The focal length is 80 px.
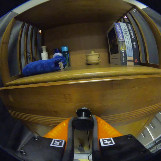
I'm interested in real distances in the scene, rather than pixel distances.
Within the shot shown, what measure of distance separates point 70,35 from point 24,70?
395mm

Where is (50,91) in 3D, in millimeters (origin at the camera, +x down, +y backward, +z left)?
(24, -144, 57)

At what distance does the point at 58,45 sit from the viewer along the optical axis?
1.649ft

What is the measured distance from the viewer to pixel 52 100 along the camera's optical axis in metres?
0.15

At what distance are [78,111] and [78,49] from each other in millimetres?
474

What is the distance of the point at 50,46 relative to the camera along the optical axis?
506 mm

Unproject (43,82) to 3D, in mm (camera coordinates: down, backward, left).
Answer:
(3, -180, 88)

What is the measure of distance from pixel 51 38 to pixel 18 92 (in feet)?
1.69

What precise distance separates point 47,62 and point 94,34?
40.3 centimetres

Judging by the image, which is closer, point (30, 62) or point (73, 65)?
point (30, 62)

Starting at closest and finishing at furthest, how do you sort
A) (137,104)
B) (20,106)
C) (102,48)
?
(137,104) → (20,106) → (102,48)

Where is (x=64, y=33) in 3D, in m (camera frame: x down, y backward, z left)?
(-0.384, -0.479, 0.113)

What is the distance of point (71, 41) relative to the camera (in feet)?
1.61

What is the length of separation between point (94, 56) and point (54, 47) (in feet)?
0.98

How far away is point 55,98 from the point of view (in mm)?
147

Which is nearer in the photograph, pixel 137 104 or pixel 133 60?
pixel 137 104

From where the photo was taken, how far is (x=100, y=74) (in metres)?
0.16

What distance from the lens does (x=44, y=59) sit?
0.47 metres

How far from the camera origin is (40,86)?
0.469 feet

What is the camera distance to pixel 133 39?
269 mm

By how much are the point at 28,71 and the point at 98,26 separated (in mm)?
553

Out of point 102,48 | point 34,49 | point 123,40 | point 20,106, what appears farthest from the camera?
point 102,48

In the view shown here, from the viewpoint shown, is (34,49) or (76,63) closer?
(34,49)
